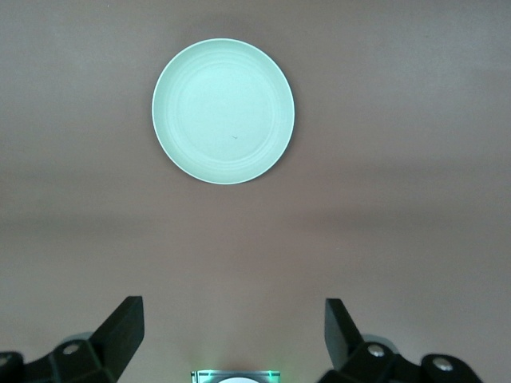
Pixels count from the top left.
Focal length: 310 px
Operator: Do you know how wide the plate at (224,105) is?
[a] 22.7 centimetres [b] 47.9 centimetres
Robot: a
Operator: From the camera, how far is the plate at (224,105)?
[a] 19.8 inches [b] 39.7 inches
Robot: a
